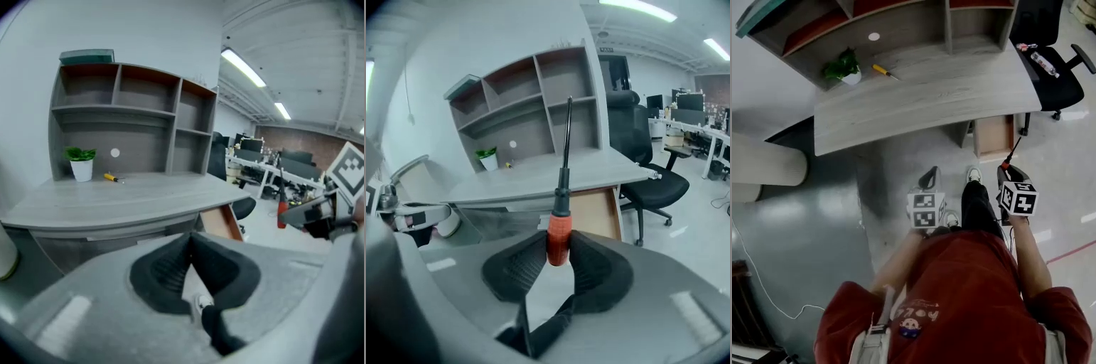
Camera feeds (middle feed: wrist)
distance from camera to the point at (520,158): 77.8 cm
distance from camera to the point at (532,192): 36.3 cm
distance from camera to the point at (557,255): 10.3 cm
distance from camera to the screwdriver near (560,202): 10.1 cm
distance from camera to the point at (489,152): 64.3 cm
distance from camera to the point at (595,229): 37.8 cm
